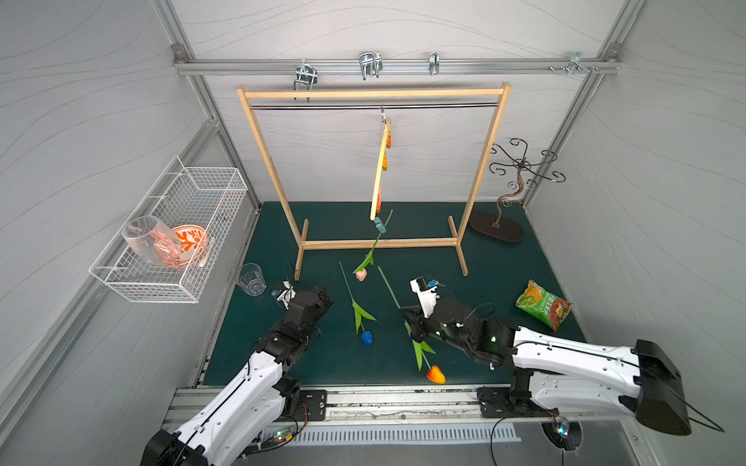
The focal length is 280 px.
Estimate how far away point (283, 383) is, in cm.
66.1
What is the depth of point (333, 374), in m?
0.803
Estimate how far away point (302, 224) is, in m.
1.138
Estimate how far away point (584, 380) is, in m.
0.488
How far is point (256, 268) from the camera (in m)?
0.939
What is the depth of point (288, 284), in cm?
76.8
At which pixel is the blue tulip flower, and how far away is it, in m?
(367, 338), 0.839 m
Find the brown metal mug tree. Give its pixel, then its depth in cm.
(483, 223), 114.5 cm
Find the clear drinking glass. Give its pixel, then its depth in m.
(251, 280), 0.988 m
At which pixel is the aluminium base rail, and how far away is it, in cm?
(367, 407), 76.2 cm
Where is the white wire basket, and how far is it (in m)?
(199, 206), 0.789 m
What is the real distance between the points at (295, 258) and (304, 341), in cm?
44.7
